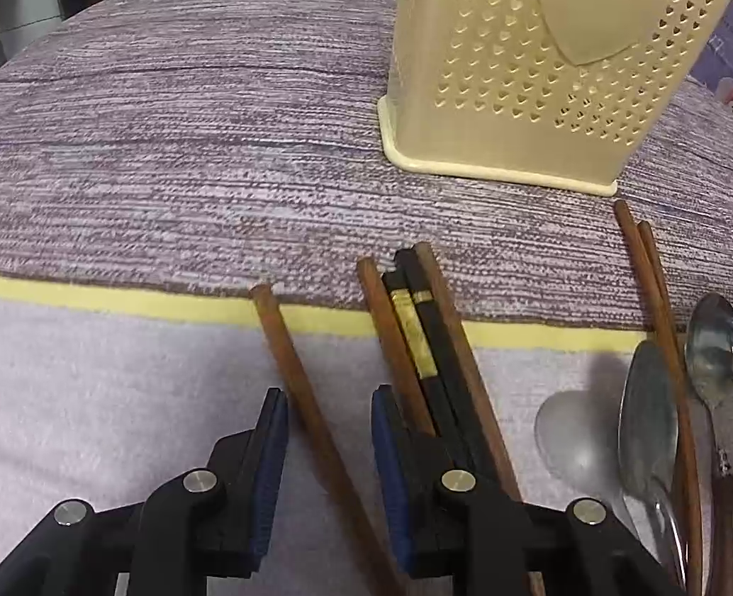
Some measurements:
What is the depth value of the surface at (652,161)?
I'd say 9.4 inches.

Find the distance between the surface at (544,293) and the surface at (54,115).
Straight line: 10.9 inches.

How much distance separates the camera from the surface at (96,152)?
Looks like 7.0 inches.

